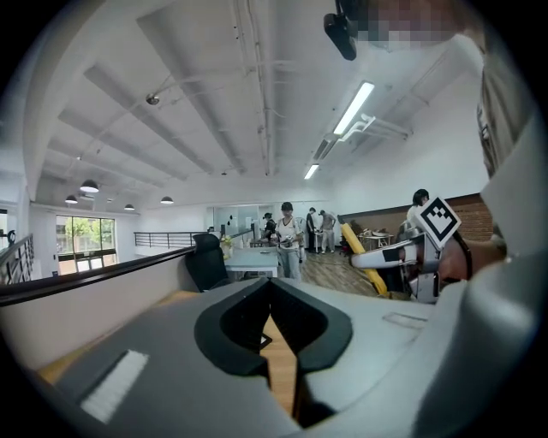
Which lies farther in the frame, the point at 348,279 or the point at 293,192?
the point at 293,192

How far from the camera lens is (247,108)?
2.219 metres

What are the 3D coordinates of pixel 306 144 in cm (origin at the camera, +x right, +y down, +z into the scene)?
(102.4, -213.1, 340.2)

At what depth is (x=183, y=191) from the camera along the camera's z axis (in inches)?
213.58

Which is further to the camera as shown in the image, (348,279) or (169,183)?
(169,183)

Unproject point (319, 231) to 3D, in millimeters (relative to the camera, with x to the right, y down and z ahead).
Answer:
(2008, 591, 5099)

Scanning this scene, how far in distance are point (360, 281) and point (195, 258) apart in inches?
113.89

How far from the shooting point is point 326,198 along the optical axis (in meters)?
5.471

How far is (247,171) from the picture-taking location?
5482 mm

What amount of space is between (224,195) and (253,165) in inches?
71.48

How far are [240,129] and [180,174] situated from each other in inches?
152.54

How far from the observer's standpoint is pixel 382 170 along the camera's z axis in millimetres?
2662

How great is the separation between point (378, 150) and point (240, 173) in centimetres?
505.0

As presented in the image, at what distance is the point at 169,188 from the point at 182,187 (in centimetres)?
77.1

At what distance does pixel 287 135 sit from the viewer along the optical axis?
308.2 cm

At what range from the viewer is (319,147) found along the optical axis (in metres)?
2.660

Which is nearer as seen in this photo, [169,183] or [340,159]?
[340,159]

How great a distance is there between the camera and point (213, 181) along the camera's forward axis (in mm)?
5513

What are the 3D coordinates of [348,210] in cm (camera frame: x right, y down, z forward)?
(299.8, -24.0, 452.6)

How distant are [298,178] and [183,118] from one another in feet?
15.391

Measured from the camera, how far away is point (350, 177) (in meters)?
4.187

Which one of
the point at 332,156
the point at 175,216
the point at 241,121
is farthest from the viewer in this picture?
the point at 175,216

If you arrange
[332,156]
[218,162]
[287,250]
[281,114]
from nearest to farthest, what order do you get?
[287,250] < [281,114] < [332,156] < [218,162]
